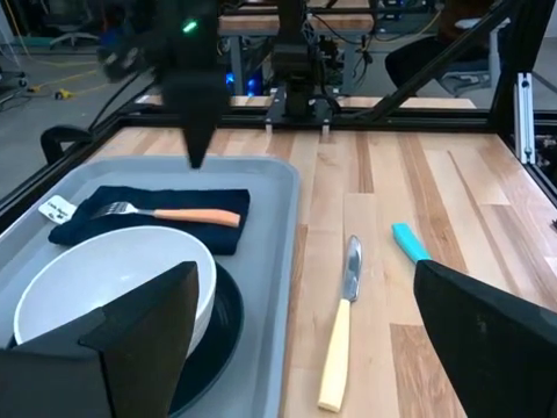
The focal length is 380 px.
How far does the camera sit from point (49,115)? Roughly is fine. approximately 309 centimeters
How far does the camera sit from point (147,164)? Roughly is fine. approximately 60 centimeters
How far does the camera sit from point (22,257)? Roughly is fine. approximately 44 centimeters
How far does the camera sit from point (26,208)? Roughly is fine. approximately 52 centimeters
How far does the camera sit from point (218,330)? Roughly is fine. approximately 32 centimeters
How far does the camera sit from point (167,124)? Roughly is fine. approximately 76 centimeters
distance from camera to point (272,256)? Roughly is fine. approximately 43 centimeters
Tell me the distance between point (272,256) and point (147,164). Roughly is fine. approximately 29 centimeters
